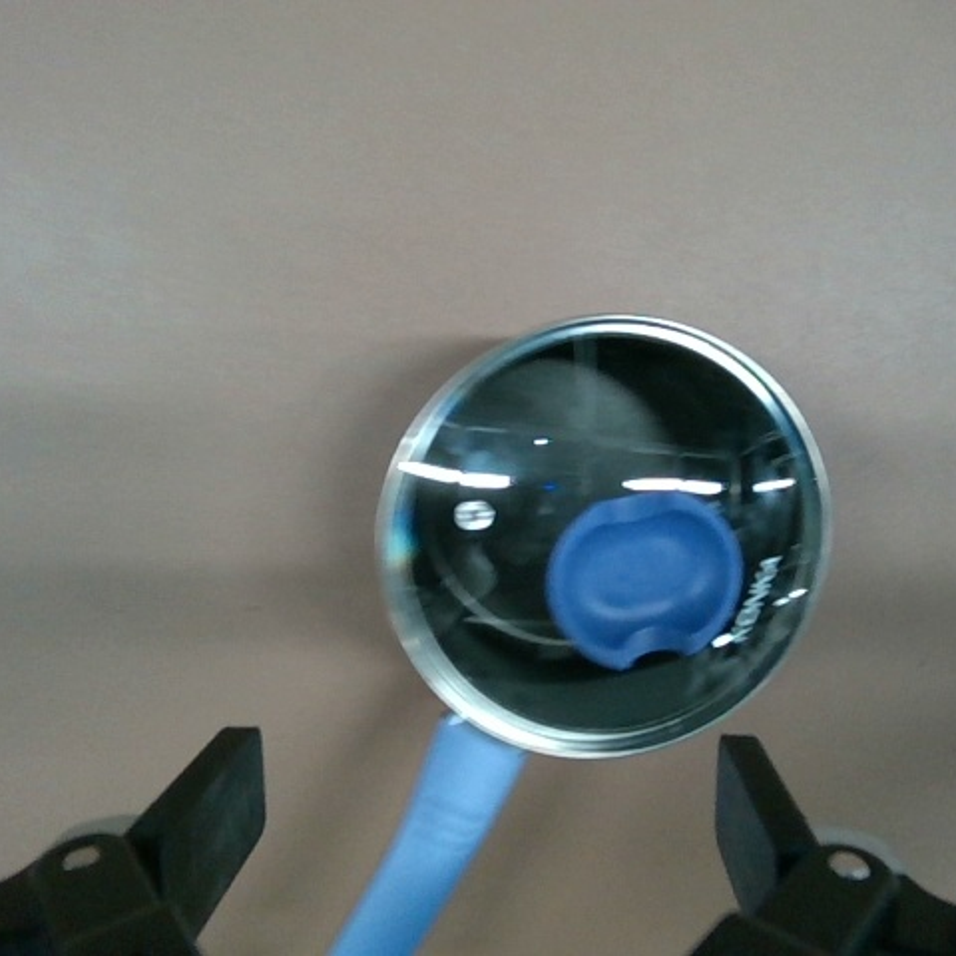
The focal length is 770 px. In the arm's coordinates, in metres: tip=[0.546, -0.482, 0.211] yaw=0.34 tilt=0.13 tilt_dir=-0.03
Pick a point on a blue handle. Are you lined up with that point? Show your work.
Blue handle: pixel (425, 847)
Where the gripper would land: (471, 602)
Offset right in the picture ≈ -0.021 m
Offset up in the picture ≈ -0.095 m
Picture right, in the arm's axes = (cos(yaw), sin(yaw)) = (cos(0.34), sin(0.34)) = (0.943, 0.333)
Picture up, in the arm's axes = (-sin(yaw), cos(yaw)) = (-0.333, 0.943)
Move = offset right × picture right + offset up × picture up = -0.021 × (0.943, 0.333) + (-0.095) × (-0.333, 0.943) = (0.012, -0.097) m
New position = tip + move = (0.546, -0.482) + (0.012, -0.097) = (0.558, -0.579) m
Distance to move = √(0.012² + (-0.097)²) = 0.098 m
Lined up (within 0.02 m)? 0.098 ≥ 0.02, so no
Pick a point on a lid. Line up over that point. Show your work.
Lid: pixel (496, 560)
Where the gripper would land: (471, 602)
Offset right in the picture ≈ 0.010 m
Offset up in the picture ≈ 0.013 m
Picture right, in the arm's axes = (cos(yaw), sin(yaw)) = (cos(0.34), sin(0.34)) = (0.943, 0.333)
Picture up, in the arm's axes = (-sin(yaw), cos(yaw)) = (-0.333, 0.943)
Move = offset right × picture right + offset up × picture up = 0.010 × (0.943, 0.333) + 0.013 × (-0.333, 0.943) = (0.005, 0.016) m
New position = tip + move = (0.546, -0.482) + (0.005, 0.016) = (0.551, -0.466) m
Distance to move = √(0.005² + 0.016²) = 0.017 m
Lined up before moving (within 0.02 m)? 0.017 < 0.02, so yes
